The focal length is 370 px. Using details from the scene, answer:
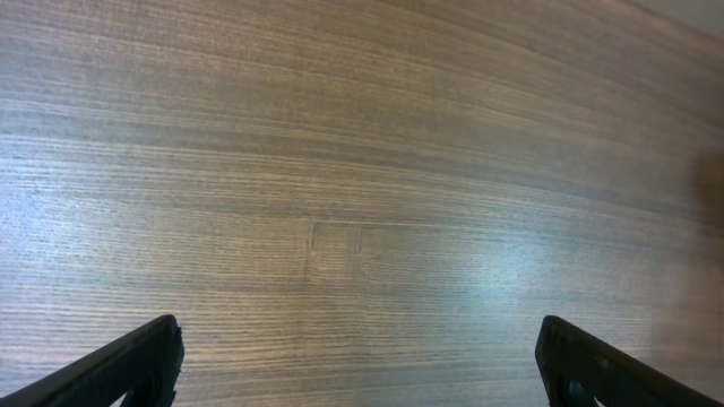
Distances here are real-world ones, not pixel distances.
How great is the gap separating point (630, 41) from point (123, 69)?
49.0 centimetres

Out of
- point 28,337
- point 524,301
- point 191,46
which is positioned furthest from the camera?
point 524,301

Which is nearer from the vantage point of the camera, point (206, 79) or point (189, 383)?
point (189, 383)

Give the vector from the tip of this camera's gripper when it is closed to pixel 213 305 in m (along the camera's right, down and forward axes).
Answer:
(-0.096, 0.032, 0.142)

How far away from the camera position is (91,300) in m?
0.216

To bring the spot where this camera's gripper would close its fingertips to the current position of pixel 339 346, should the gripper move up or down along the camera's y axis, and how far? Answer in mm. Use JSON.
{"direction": "down", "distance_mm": 68}

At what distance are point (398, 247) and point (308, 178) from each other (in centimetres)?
8.7

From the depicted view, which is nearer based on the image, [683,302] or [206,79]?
[206,79]

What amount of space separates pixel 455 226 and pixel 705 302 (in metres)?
0.336

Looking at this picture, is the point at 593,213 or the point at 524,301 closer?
the point at 524,301

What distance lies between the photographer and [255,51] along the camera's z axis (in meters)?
0.262

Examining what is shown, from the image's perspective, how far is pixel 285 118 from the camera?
265mm

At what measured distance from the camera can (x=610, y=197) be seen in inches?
14.58

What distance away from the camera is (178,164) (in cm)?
23.8

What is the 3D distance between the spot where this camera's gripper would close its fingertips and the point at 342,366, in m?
0.187

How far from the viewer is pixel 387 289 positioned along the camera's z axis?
27.9 centimetres

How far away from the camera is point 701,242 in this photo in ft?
1.358

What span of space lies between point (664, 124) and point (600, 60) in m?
0.113

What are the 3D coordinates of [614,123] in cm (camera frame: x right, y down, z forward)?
(26.5, -8.5, 38.3)

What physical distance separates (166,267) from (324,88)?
165 millimetres

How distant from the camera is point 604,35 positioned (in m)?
0.389

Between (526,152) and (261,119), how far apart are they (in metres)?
0.237

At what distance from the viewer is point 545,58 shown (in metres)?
0.357

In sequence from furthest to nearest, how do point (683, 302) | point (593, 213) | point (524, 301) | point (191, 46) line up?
point (683, 302) → point (593, 213) → point (524, 301) → point (191, 46)

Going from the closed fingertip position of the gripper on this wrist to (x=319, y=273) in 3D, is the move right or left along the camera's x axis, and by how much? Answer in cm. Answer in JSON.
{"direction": "left", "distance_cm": 3.0}

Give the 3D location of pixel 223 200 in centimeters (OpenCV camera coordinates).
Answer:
(-9.3, -0.3, 24.6)

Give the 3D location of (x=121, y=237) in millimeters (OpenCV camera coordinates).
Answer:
(-148, 21, 224)
